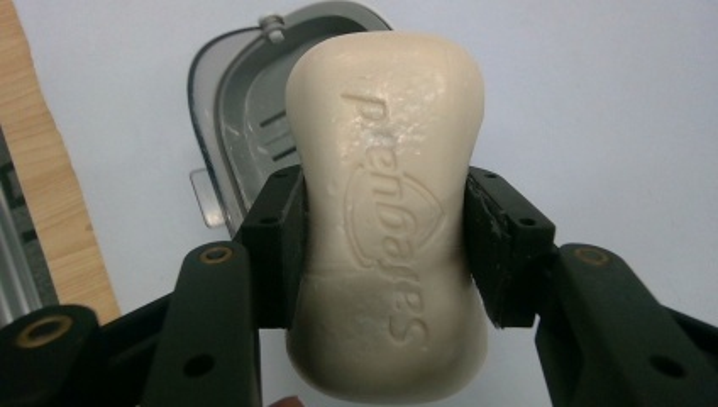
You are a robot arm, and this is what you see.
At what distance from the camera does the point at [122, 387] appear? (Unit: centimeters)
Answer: I'd estimate 6.2 centimeters.
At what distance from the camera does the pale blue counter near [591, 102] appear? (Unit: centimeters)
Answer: I'd estimate 18.4 centimeters.
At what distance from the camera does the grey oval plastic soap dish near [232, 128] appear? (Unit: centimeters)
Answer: I'd estimate 15.5 centimeters.
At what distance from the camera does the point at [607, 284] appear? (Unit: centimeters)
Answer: I'd estimate 6.4 centimeters.
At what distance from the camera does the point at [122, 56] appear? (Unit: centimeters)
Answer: I'd estimate 19.4 centimeters.
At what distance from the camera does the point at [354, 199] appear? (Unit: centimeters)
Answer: I'd estimate 8.4 centimeters.
